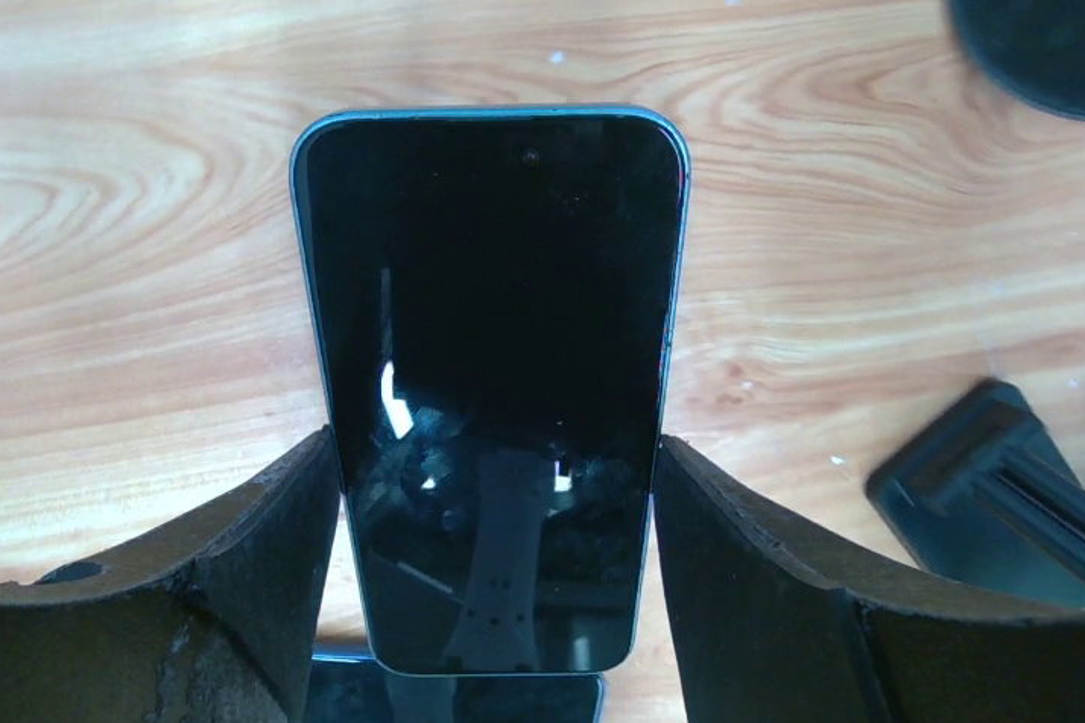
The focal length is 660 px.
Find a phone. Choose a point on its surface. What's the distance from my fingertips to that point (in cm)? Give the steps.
Where the fingertips would meet: pixel (499, 448), depth: about 14.9 cm
Phone: pixel (491, 219), depth: about 11.7 cm
Ahead = object depth - fingertip depth = 11.7 - 14.9 = -3.2 cm
Right of the fingertips: about -0.1 cm
Down from the fingertips: about -4.4 cm
Total distance = sqrt(ahead^2 + right^2 + down^2) = sqrt((-3.2)^2 + (-0.1)^2 + (-4.4)^2) = 5.4 cm
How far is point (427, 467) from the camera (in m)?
0.14
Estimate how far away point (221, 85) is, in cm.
20.6
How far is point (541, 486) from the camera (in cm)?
14.5
